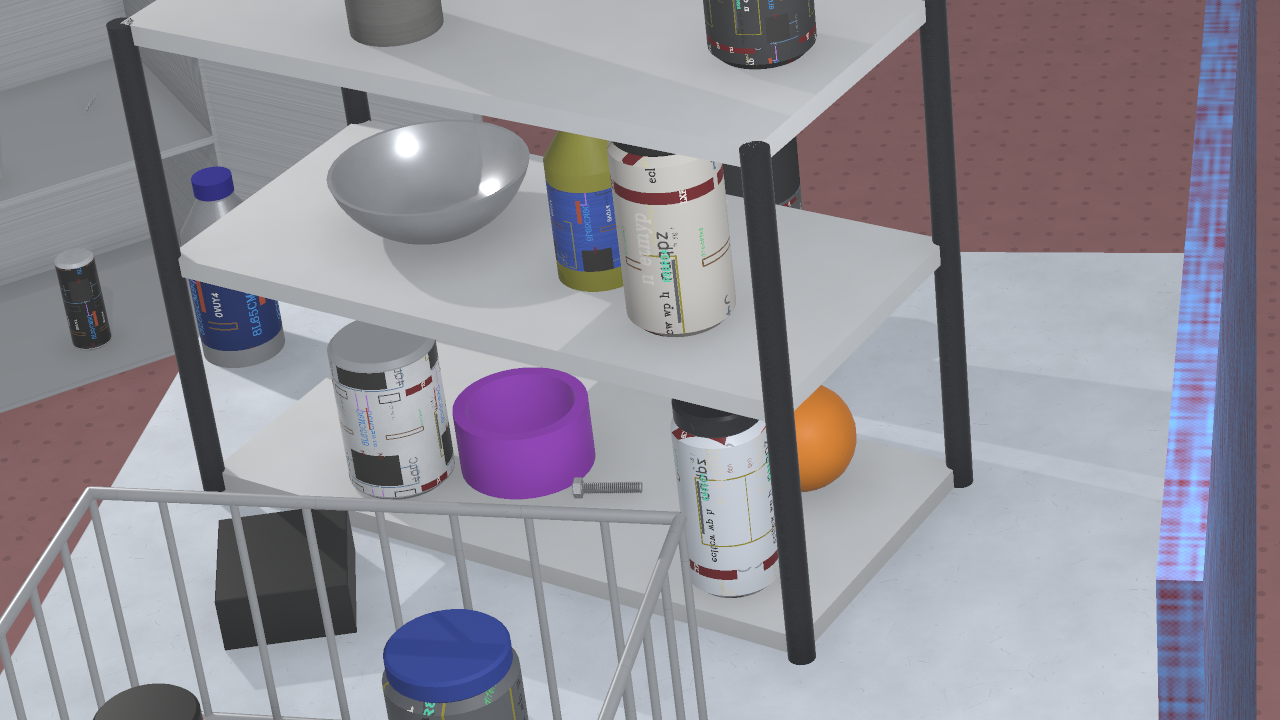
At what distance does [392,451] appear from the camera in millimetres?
2114

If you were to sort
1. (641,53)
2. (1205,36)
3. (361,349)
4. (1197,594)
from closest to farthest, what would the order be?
(1197,594)
(1205,36)
(641,53)
(361,349)

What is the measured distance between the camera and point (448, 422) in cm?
214.6

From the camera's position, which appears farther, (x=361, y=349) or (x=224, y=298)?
(x=224, y=298)

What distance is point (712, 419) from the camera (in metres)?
1.928

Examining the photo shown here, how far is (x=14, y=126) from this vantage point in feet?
13.681

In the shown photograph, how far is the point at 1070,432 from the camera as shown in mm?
2152

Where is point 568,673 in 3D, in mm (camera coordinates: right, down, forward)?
(-45, 199, 1974)

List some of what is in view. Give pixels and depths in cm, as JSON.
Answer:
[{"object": "jar", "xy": [453, 669], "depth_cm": 177.9}, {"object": "bolt", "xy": [603, 487], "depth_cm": 211.2}]

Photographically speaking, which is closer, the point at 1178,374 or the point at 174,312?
the point at 1178,374

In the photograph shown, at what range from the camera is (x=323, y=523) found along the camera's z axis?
2077 mm

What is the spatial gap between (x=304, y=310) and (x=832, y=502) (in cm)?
52.3

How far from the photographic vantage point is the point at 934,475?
2.098m

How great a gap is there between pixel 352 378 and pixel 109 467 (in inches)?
76.64

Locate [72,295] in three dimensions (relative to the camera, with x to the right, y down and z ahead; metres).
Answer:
(-0.759, -0.086, 4.164)

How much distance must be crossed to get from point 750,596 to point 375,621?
0.249m

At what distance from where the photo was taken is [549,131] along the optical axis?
15.271 feet

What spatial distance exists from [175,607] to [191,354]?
178 mm
